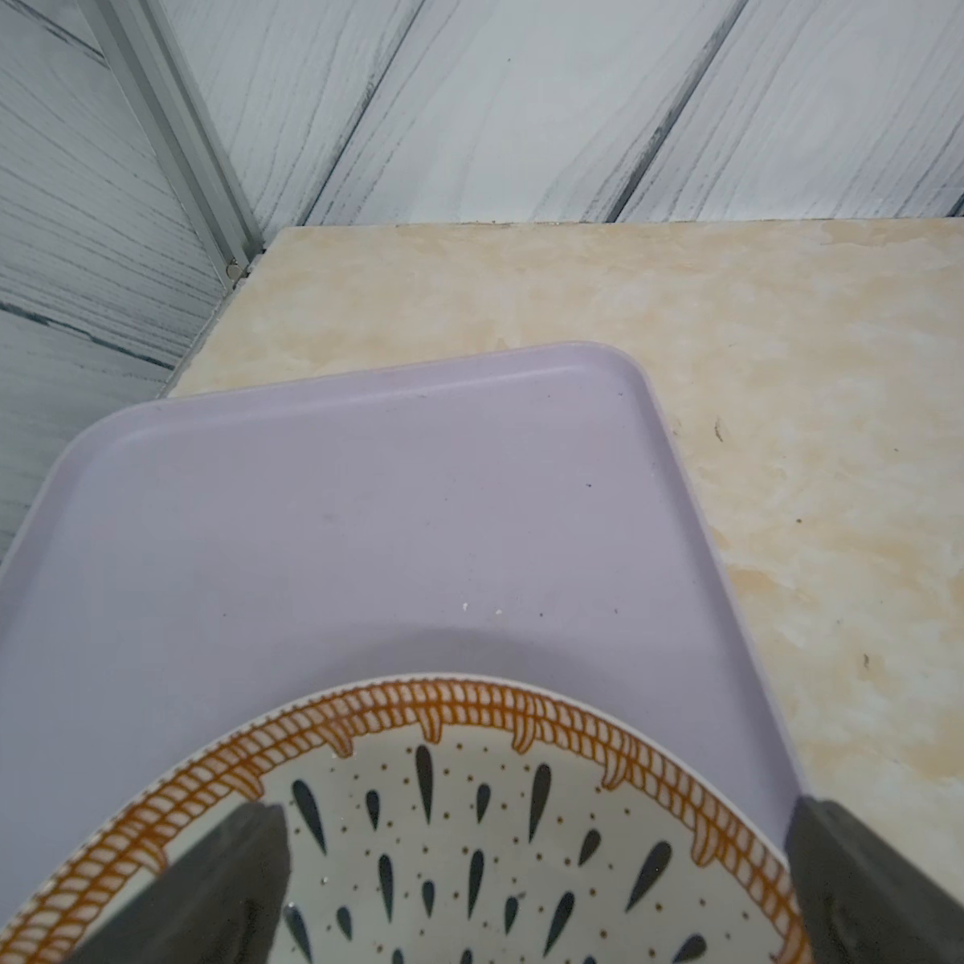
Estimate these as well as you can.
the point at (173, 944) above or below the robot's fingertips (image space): below
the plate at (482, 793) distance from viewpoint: 148 millimetres
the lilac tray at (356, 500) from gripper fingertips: 154 millimetres
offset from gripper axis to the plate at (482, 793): left by 9 millimetres and down by 45 millimetres
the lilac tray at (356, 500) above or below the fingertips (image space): above
